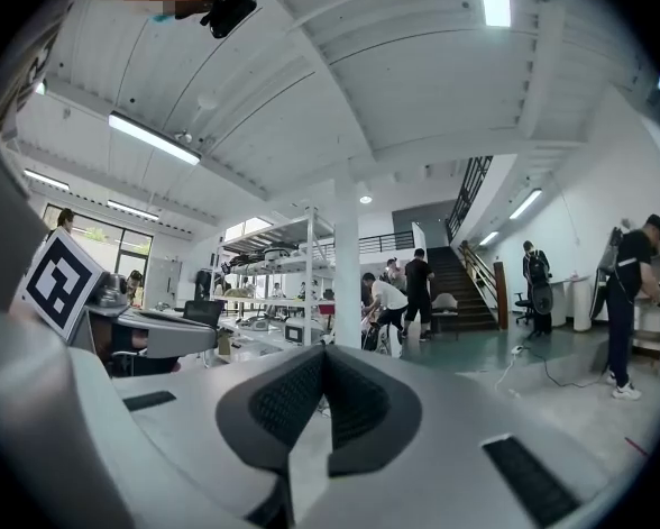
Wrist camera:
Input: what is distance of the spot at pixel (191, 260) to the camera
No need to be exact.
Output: approximately 398 centimetres
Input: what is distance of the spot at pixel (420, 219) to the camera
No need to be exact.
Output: approximately 609 centimetres
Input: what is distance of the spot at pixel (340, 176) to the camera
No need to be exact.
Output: approximately 191 centimetres
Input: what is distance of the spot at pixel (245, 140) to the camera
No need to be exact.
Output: approximately 151 centimetres
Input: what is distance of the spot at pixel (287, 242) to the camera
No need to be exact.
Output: approximately 214 centimetres
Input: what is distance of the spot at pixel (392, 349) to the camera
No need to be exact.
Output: approximately 165 centimetres
